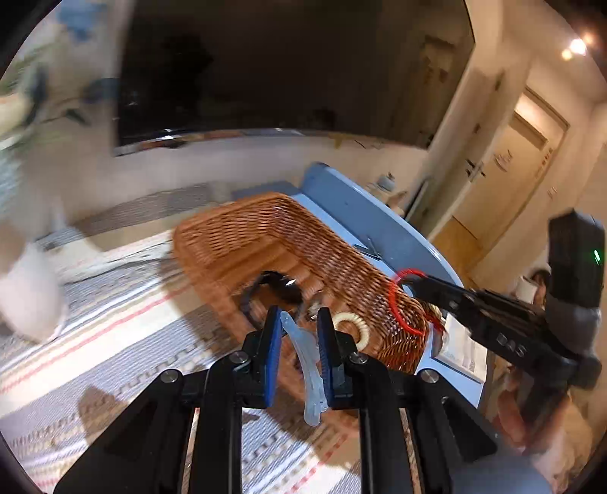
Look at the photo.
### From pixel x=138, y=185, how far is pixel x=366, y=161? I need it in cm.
66.3

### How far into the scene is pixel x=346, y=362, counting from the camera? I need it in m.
0.077

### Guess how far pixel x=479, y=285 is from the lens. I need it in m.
1.915

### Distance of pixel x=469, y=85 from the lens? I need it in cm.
104.8

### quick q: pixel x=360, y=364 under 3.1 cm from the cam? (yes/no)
No.

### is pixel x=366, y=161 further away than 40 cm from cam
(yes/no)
Yes.

